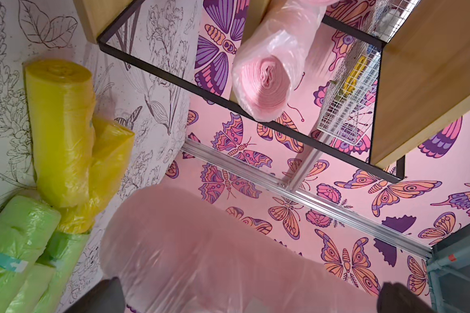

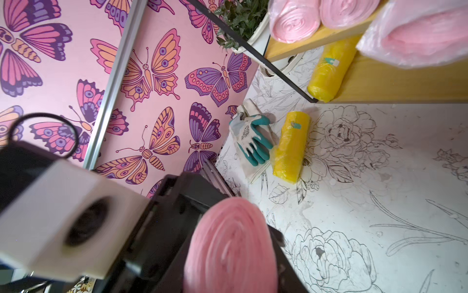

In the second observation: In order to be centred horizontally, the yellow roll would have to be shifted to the left.
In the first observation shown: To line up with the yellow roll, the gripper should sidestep left.
